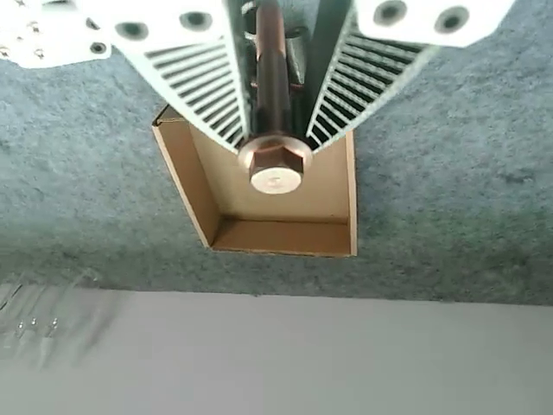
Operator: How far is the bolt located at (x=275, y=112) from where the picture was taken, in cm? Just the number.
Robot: 11.0
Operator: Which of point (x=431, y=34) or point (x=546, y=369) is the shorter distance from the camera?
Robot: point (x=431, y=34)
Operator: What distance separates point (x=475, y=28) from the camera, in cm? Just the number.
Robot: 7.2
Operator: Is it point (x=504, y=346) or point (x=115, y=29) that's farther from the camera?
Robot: point (x=504, y=346)
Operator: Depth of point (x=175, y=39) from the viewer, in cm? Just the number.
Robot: 7.3
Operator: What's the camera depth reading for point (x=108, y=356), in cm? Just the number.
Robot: 54.1
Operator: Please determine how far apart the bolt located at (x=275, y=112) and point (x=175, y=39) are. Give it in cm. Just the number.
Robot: 4.2
